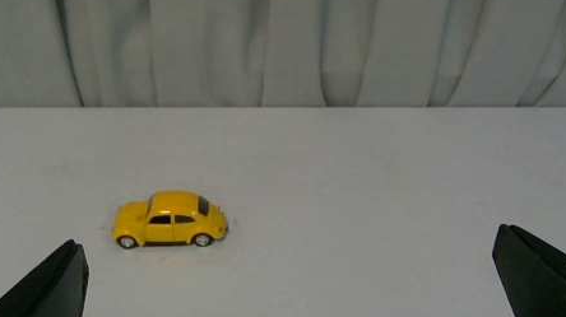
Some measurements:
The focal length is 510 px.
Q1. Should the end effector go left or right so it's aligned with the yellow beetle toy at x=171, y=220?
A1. left

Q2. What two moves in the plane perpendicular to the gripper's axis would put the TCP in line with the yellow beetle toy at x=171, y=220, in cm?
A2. left: 5.6, down: 21.1

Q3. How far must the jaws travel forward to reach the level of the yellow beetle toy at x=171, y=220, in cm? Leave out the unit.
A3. 25.8

